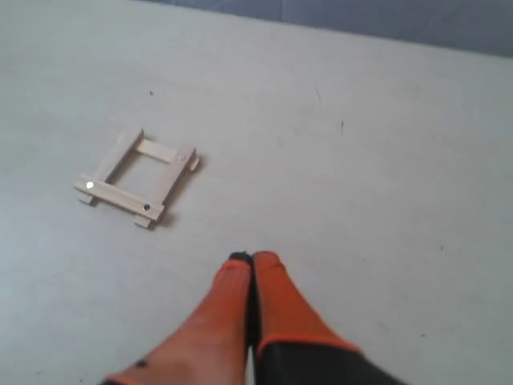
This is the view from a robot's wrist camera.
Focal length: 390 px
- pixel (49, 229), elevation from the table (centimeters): 0.0
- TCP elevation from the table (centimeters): 26.0
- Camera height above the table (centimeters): 37.6
